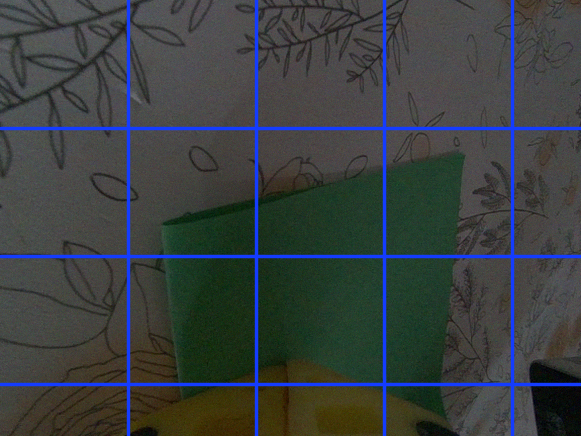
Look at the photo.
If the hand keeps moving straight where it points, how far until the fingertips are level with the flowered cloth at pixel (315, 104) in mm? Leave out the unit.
16
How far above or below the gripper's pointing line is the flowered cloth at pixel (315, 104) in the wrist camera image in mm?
up 61
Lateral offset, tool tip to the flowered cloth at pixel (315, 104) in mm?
right 6
